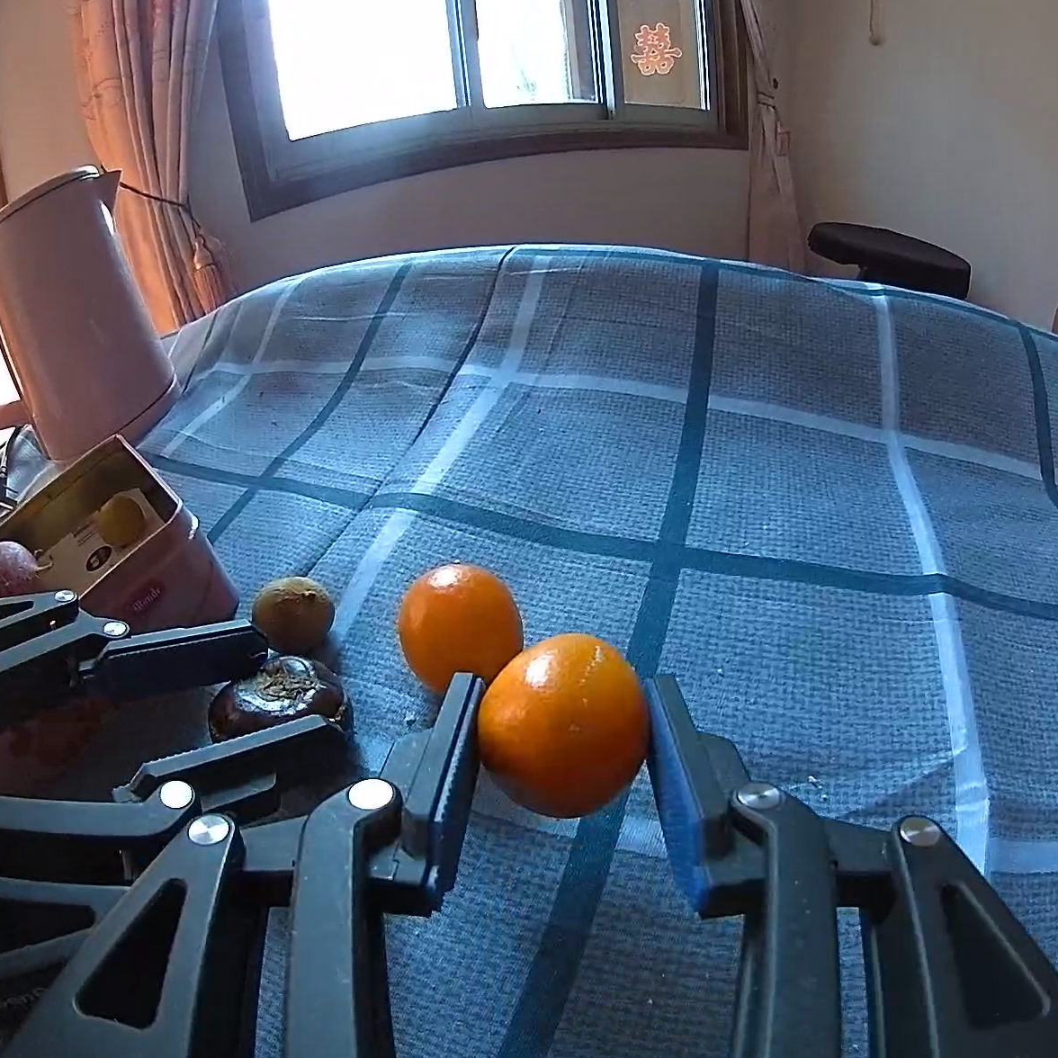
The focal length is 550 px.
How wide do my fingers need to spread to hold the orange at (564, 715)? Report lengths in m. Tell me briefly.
It measures about 0.035 m.
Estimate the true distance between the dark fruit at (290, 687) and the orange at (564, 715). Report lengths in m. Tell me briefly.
Around 0.084 m, point to point.
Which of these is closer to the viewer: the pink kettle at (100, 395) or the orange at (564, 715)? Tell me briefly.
The orange is nearer the lens.
